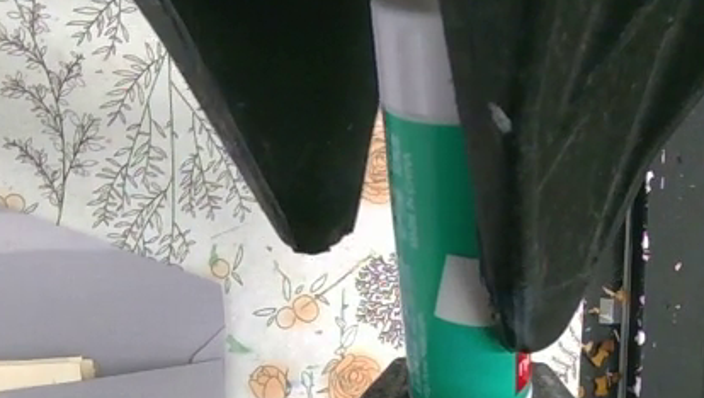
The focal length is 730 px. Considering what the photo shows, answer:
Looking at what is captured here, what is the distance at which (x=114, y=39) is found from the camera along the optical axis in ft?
1.147

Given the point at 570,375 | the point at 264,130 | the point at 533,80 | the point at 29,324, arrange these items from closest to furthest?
the point at 533,80, the point at 264,130, the point at 29,324, the point at 570,375

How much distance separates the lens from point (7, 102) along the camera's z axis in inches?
13.52

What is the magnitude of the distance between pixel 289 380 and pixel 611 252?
7.06 inches

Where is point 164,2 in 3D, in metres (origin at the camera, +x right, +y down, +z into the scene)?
(-0.022, -0.023, 0.097)

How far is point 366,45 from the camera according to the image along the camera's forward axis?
0.121m

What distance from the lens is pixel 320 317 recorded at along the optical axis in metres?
0.348

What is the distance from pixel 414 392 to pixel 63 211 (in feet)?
0.871

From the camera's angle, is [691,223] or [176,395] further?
[691,223]

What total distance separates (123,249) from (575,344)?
0.219 metres

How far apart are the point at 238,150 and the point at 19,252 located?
259 mm

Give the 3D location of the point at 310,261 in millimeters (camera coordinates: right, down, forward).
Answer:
(-18, 29, 349)

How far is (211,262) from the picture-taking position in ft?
1.133

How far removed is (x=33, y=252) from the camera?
337 millimetres

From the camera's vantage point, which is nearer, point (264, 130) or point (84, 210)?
point (264, 130)

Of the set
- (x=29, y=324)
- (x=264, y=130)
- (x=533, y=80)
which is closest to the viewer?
(x=533, y=80)

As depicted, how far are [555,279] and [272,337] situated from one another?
27.2cm

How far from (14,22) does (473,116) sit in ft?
1.051

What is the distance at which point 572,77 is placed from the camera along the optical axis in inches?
2.69

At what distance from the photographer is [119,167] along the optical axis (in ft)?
1.133

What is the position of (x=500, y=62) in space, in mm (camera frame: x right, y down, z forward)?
(13, -12, 63)

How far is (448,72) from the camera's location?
0.275 ft
